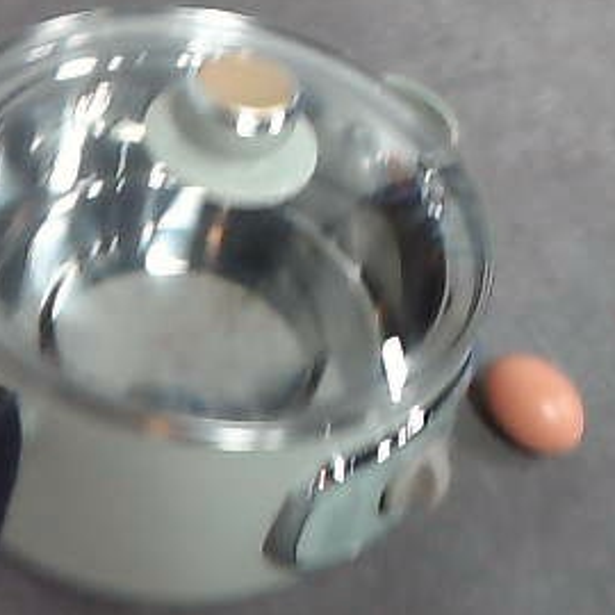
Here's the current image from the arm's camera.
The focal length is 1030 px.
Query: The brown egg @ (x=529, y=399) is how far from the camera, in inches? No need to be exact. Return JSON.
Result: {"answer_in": 21}
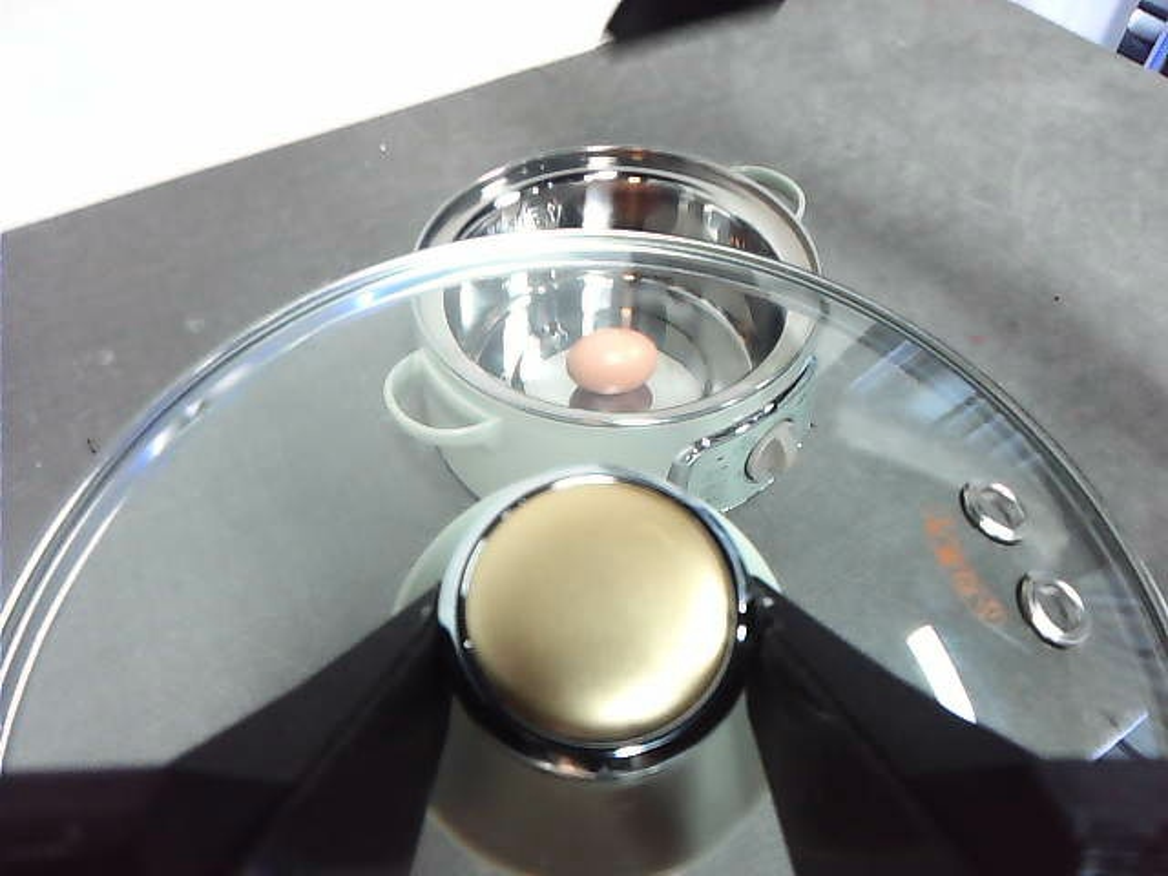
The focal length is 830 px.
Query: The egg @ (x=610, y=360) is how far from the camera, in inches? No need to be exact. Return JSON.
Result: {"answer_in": 20}
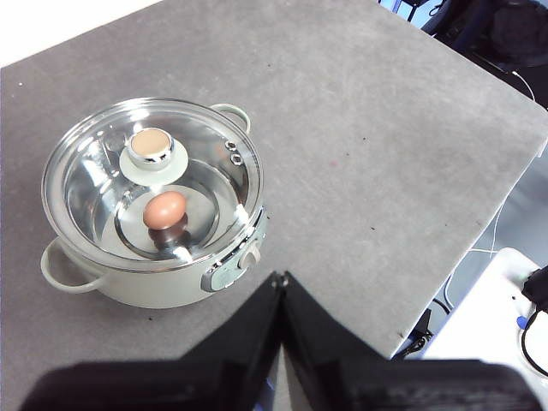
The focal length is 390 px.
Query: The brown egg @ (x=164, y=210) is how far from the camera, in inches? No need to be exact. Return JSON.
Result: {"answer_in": 19}
